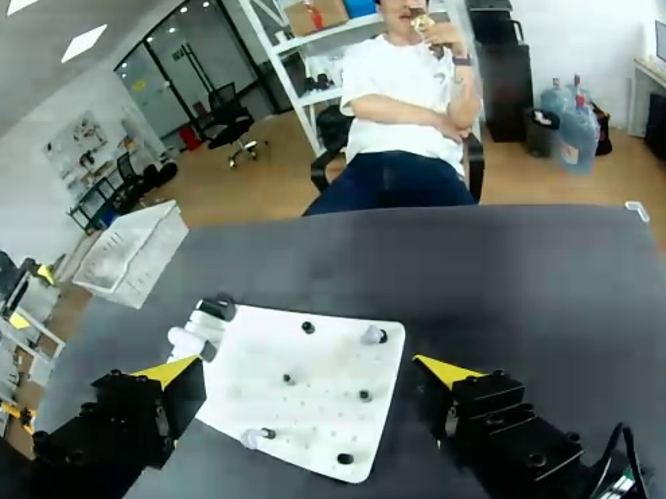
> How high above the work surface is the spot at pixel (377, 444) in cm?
0.0cm.
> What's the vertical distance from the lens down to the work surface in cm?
25.9cm.
